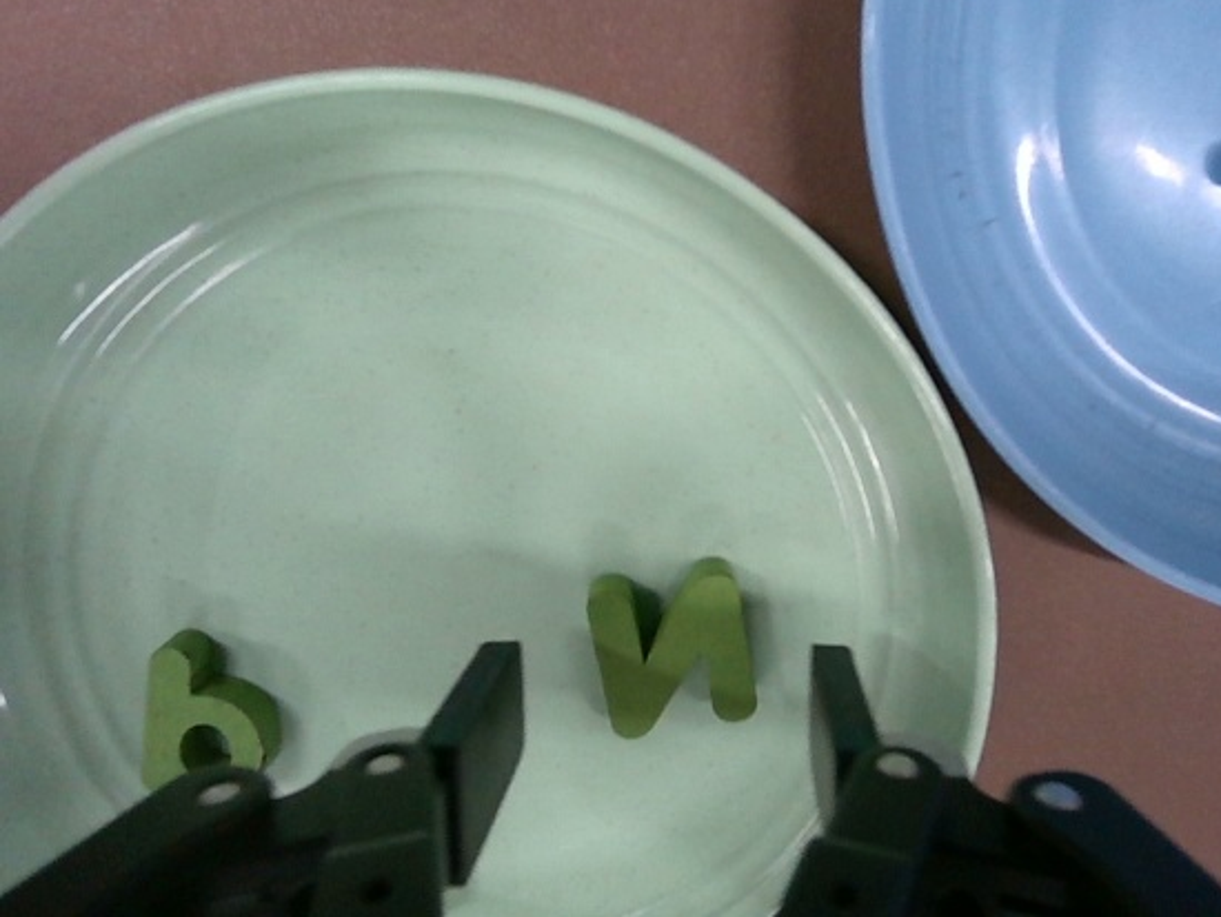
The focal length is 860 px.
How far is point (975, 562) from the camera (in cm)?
14.4
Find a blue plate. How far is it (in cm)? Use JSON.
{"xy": [1097, 18], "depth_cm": 14.9}
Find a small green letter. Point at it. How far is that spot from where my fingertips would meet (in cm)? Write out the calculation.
Where the fingertips would meet: at (663, 718), depth ≈ 16.4 cm
Small green letter: at (649, 651), depth ≈ 16.4 cm
Forward = object depth - fingertip depth = 16.4 - 16.4 = 0.0 cm
Right of the fingertips ≈ -0.3 cm
Down from the fingertips ≈ -1.3 cm
Distance = sqrt(forward^2 + right^2 + down^2) = sqrt(0.0^2 + (-0.3)^2 + (-1.3)^2) = 1.3 cm
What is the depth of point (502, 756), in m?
0.145
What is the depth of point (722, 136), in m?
0.159
